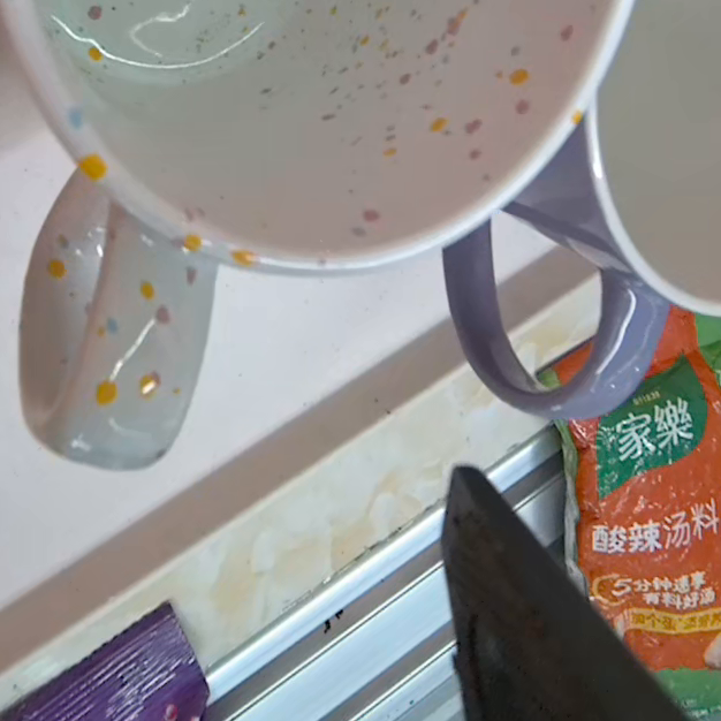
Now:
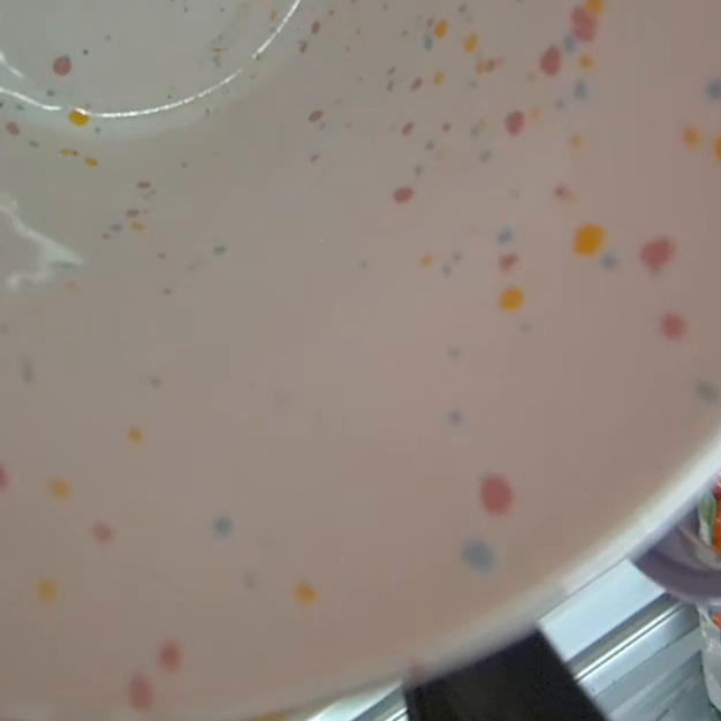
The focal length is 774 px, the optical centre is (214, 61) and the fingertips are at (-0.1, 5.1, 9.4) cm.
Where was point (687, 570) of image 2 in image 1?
[517, 390]
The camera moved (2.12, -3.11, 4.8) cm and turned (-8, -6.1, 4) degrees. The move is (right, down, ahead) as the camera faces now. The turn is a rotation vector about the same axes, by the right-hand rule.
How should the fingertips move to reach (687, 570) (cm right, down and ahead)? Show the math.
Match in image 1: (517, 390)
Lens distortion: small
Corrected for the turn = (517, 390) rotated by (8, 6.1, -4) degrees = (618, 257)
Parallax in y = 257 - 570 = -313 px
Pixels from centre = 257 - 61 = 196 px
Depth = (focal length * move down - pixels from centre * move ahead) / parallax = (774 * (-3.11) - 196 * 4.8) / (-313) = (-2407.14 - 940.8) / (-313) = -3347.94 / (-313) = 10.7 cm
Right of the camera: about 6.6 cm
Down from the camera: about 6.6 cm
From the fingertips = (right, down, depth) - fingertips = (6.6, 6.6, 10.7) - (-0.1, 5.1, 9.4) = (6.7, 1.5, 1.3) cm
If I closed now, would that point be between the fingertips? no
